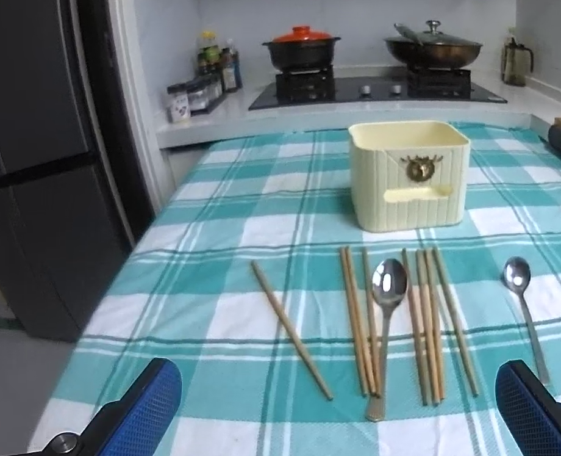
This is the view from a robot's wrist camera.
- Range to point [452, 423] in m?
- Around 0.256 metres.
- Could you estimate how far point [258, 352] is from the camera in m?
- Around 0.365 metres.
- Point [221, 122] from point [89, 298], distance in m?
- Around 0.838 metres.
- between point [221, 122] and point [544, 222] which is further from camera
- Point [221, 122].
